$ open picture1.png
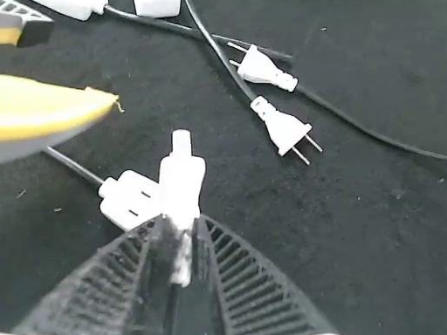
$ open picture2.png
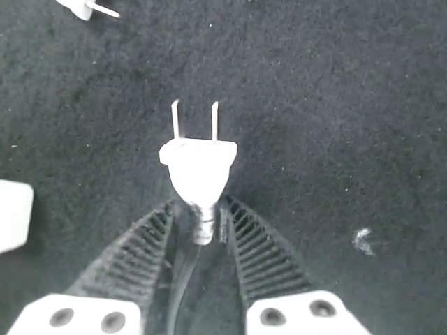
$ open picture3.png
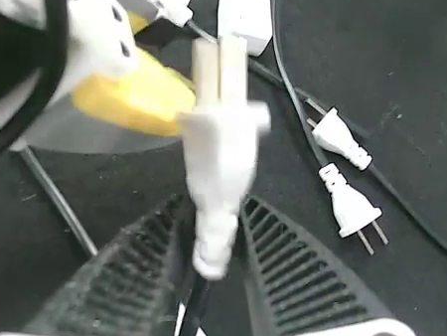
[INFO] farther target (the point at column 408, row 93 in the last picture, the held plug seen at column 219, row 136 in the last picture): the point at column 408, row 93 in the last picture
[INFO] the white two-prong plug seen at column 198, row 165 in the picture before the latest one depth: 10.0 cm
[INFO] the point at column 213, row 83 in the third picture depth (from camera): 9.7 cm
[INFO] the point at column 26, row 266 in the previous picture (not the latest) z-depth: 15.6 cm
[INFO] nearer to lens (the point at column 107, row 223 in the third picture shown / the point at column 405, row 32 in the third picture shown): the point at column 107, row 223 in the third picture shown
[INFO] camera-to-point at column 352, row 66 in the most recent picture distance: 30.4 cm
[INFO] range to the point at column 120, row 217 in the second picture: 15.3 cm
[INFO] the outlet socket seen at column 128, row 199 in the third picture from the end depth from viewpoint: 20.9 cm
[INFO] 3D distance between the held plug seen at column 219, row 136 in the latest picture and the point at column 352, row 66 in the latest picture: 23.4 cm
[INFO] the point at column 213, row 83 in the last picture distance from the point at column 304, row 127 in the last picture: 16.9 cm
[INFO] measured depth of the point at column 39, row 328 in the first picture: 7.3 cm
